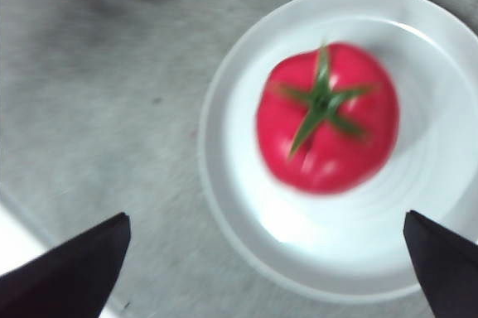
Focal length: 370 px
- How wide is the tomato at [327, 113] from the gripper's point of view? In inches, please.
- Just about 2.9 in.
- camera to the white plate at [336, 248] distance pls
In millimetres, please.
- The white plate at [336, 248] sits about 231 mm away.
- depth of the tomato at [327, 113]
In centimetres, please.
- The depth is 17.5 cm.
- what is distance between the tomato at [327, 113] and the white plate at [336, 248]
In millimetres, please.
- My estimate is 99 mm.
